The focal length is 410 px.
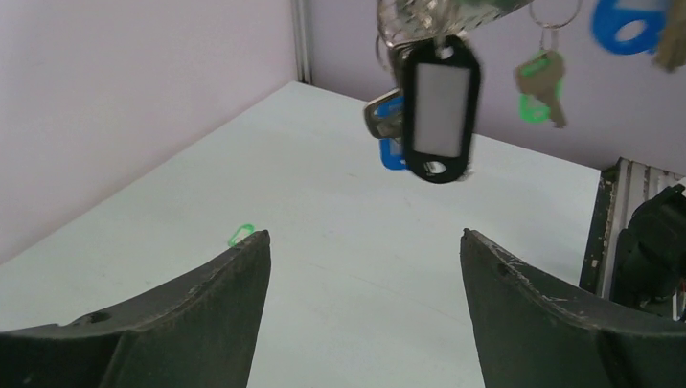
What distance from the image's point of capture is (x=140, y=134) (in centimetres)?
70.7

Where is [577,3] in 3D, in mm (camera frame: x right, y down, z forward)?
(390, -318, 652)

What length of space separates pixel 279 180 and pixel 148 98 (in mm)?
252

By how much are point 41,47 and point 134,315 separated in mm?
615

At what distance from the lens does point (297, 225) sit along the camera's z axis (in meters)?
0.633

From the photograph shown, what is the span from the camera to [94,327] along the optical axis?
0.223 feet

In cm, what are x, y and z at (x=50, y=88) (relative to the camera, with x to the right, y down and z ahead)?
(-38.8, -14.0, 56.7)

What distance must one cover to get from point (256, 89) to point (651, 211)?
2.474ft

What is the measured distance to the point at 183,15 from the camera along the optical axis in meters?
0.696

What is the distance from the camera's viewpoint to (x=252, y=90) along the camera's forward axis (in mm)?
903

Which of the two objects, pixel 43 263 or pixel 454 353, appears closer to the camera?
pixel 454 353

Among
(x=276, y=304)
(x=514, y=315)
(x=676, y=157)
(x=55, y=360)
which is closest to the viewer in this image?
(x=55, y=360)

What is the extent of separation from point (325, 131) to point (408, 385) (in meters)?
0.519

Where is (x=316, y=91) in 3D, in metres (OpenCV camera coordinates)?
(-0.059, -0.238, 0.957)

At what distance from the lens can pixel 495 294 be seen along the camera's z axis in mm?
107

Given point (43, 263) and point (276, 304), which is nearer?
point (276, 304)

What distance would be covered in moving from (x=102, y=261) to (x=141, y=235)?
0.195 ft

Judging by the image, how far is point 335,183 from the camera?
0.708m

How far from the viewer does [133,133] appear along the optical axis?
0.695 meters

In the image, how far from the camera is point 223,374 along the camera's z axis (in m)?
0.104

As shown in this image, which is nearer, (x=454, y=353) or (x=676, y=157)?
(x=454, y=353)

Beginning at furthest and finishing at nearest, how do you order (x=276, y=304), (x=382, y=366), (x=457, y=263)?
(x=457, y=263), (x=276, y=304), (x=382, y=366)

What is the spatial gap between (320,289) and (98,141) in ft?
1.354
